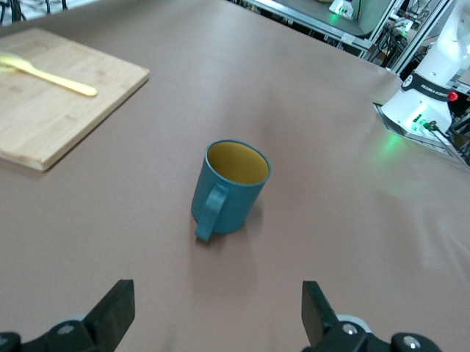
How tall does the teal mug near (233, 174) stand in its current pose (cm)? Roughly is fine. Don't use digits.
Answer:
nine centimetres
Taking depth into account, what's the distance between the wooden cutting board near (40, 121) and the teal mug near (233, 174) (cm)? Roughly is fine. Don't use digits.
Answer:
twenty-eight centimetres
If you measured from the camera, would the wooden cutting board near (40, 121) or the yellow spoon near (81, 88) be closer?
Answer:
the wooden cutting board
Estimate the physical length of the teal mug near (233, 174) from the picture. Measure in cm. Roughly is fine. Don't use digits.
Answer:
thirteen centimetres
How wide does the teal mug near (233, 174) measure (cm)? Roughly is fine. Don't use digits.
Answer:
seven centimetres
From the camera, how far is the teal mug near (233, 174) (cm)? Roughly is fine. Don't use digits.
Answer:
thirty-eight centimetres
